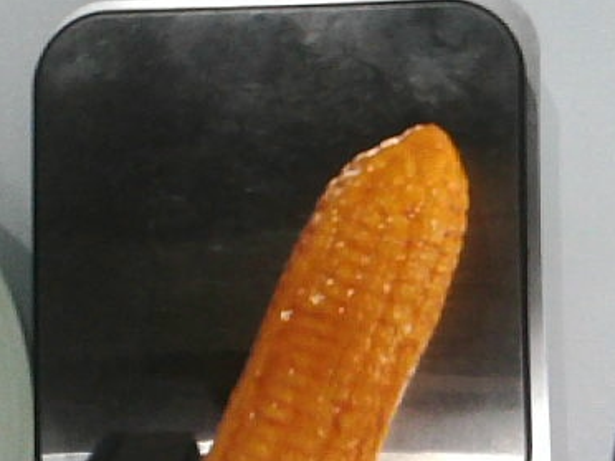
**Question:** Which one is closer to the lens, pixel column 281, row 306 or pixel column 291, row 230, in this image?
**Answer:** pixel column 281, row 306

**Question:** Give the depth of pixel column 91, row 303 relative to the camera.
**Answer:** 235 mm

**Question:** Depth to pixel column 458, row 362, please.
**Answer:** 218 mm

